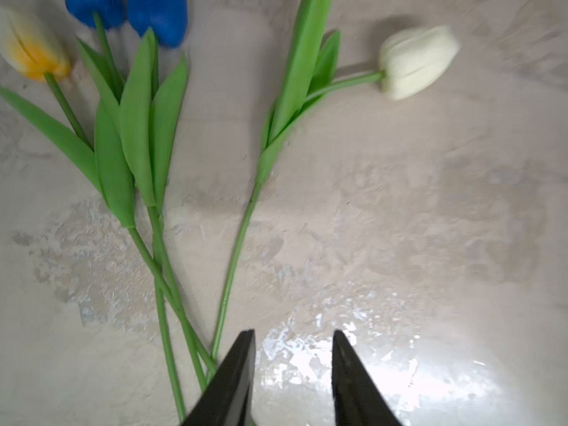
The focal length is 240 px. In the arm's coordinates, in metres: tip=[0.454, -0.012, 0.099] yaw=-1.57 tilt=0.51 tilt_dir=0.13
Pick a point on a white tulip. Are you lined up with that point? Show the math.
White tulip: pixel (418, 60)
Where the gripper would land: (296, 285)
Gap right in the image ≈ 0.074 m
Gap up in the image ≈ 0.134 m
Image right, in the arm's axes = (cos(yaw), sin(yaw)) = (cos(-1.57), sin(-1.57)) = (0.001, -1.000)
Image up, in the arm's axes = (-sin(yaw), cos(yaw)) = (1.000, 0.001)
Move = gap right * image right + gap up * image up = 0.074 * (0.001, -1.000) + 0.134 * (1.000, 0.001) = (0.134, -0.074) m
Goal = tip + move = (0.454, -0.012) + (0.134, -0.074) = (0.588, -0.086) m
Distance to move = sqrt(0.134^2 + (-0.074)^2) = 0.153 m
Lined up (within 0.02 m)? 0.153 >= 0.02, so no
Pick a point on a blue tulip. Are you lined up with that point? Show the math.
Blue tulip: pixel (154, 18)
Where the gripper would land: (296, 285)
Gap right in the image ≈ -0.089 m
Gap up in the image ≈ 0.165 m
Image right, in the arm's axes = (cos(yaw), sin(yaw)) = (cos(-1.57), sin(-1.57)) = (0.001, -1.000)
Image up, in the arm's axes = (-sin(yaw), cos(yaw)) = (1.000, 0.001)
Move = gap right * image right + gap up * image up = -0.089 * (0.001, -1.000) + 0.165 * (1.000, 0.001) = (0.165, 0.089) m
Goal = tip + move = (0.454, -0.012) + (0.165, 0.089) = (0.619, 0.077) m
Distance to move = sqrt(0.165^2 + 0.089^2) = 0.187 m
Lined up (within 0.02 m)? 0.187 >= 0.02, so no
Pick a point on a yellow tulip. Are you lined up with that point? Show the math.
Yellow tulip: pixel (29, 44)
Where the gripper would land: (296, 285)
Gap right in the image ≈ -0.176 m
Gap up in the image ≈ 0.153 m
Image right, in the arm's axes = (cos(yaw), sin(yaw)) = (cos(-1.57), sin(-1.57)) = (0.001, -1.000)
Image up, in the arm's axes = (-sin(yaw), cos(yaw)) = (1.000, 0.001)
Move = gap right * image right + gap up * image up = -0.176 * (0.001, -1.000) + 0.153 * (1.000, 0.001) = (0.153, 0.176) m
Goal = tip + move = (0.454, -0.012) + (0.153, 0.176) = (0.607, 0.164) m
Distance to move = sqrt(0.153^2 + 0.176^2) = 0.233 m
Lined up (within 0.02 m)? 0.233 >= 0.02, so no
